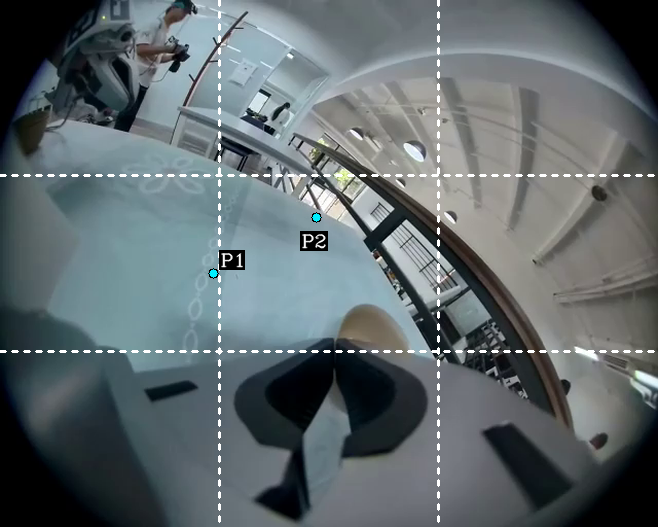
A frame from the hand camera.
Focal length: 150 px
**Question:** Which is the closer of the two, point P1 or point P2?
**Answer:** Point P1.

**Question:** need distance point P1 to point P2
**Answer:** Around 12.6 inches.

